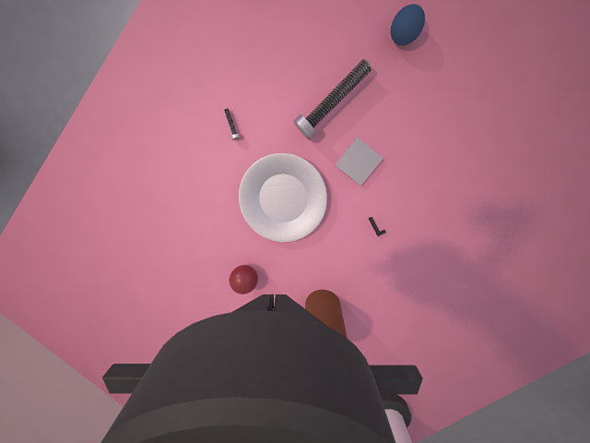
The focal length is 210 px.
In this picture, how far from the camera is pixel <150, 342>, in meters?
About 0.465 meters.
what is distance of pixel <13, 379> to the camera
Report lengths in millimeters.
About 432 millimeters.
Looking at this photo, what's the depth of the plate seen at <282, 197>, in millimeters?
About 360 millimeters.
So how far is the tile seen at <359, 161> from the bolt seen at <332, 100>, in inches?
About 3.8 inches.
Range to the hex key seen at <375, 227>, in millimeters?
About 357 millimeters.
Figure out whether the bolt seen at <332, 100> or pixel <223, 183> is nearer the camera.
The bolt seen at <332, 100>.
